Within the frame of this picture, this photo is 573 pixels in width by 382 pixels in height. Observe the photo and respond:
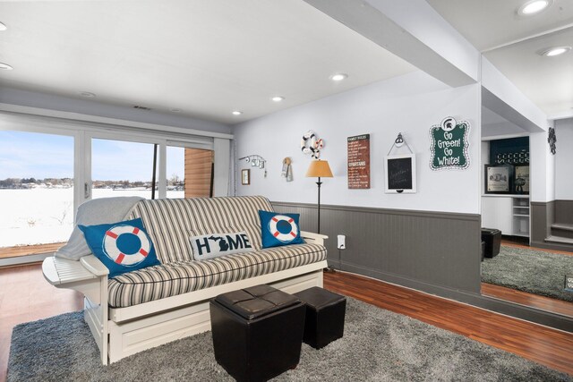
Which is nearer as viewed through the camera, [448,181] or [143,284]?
[143,284]

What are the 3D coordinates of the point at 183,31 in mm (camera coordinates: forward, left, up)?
(2375, 840, 1295)

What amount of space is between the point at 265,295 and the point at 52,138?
427cm

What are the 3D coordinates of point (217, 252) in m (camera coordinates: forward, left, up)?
(2.51, 0.60, -0.53)

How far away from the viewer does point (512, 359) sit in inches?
71.3

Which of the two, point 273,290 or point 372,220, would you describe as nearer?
point 273,290

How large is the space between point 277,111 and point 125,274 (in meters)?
3.64

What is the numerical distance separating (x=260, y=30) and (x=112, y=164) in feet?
11.8

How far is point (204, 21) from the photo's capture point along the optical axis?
2232 mm

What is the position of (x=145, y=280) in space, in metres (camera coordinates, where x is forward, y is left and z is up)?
(1.84, 0.89, -0.56)

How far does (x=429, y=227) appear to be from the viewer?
303 centimetres

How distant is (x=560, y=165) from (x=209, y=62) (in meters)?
6.00

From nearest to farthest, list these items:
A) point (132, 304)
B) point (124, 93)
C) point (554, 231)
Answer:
point (132, 304) < point (124, 93) < point (554, 231)

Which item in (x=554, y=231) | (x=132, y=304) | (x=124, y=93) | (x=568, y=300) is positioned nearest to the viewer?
(x=132, y=304)

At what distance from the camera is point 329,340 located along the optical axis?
196 cm

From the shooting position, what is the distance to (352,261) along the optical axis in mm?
3719

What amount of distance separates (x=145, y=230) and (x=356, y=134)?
2.64 meters

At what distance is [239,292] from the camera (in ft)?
6.15

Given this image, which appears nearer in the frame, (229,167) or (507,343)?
(507,343)

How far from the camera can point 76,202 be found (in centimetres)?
436

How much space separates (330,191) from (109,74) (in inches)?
118

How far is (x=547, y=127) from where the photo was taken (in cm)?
486

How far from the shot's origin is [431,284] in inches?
118
